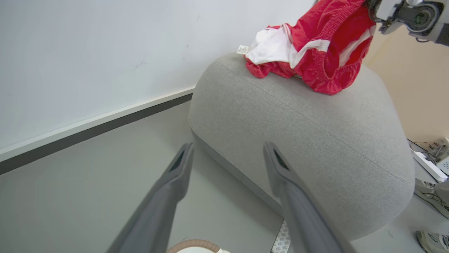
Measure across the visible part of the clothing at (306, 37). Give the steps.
Actual size ≈ 22.0 cm
Endpoints: (267, 28), (367, 52)
Apparent size = √((367 - 267)² + (52 - 28)²) = 103 px
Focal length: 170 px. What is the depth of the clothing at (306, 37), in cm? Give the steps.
Depth = focal length × actual size / apparent size = 170 × 22.0 / 103 = 36.3 cm
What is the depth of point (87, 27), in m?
0.358
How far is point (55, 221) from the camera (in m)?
0.348
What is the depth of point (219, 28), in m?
0.693
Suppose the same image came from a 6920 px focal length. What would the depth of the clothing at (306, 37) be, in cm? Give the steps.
Depth = focal length × actual size / apparent size = 6920 × 22.0 / 103 = 1478.1 cm
